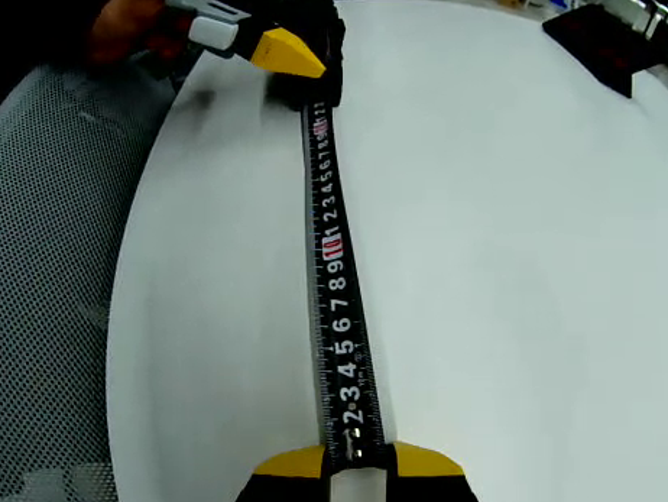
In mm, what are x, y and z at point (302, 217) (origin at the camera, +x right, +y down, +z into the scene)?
(-18, -19, 173)

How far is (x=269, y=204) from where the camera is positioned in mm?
180

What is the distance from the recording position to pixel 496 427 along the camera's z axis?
111 millimetres

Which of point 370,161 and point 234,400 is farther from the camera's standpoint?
point 370,161

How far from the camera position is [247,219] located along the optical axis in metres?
0.177

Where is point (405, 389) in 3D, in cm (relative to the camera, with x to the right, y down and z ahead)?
(3.2, 6.2, 12.6)

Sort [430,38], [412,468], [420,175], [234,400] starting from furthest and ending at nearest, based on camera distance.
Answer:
1. [430,38]
2. [420,175]
3. [234,400]
4. [412,468]

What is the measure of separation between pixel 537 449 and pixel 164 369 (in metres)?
0.200

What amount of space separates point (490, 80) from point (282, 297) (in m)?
0.267

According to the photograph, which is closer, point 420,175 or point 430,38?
point 420,175

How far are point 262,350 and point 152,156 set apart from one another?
0.199 m

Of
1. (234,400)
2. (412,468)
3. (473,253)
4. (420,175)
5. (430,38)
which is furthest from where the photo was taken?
(430,38)

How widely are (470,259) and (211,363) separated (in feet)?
0.478

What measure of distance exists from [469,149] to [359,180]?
0.081 m

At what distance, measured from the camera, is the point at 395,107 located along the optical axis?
0.214m

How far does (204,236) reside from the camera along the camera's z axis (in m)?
0.176

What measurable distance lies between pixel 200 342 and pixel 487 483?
16.2 centimetres

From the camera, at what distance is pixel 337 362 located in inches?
4.56

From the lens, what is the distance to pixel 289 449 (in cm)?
11.8

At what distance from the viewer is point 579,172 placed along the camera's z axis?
0.177m

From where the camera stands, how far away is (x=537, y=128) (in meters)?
0.200

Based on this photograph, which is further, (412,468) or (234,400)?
(234,400)

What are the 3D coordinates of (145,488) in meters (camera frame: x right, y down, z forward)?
(-0.111, 0.125, 0.108)
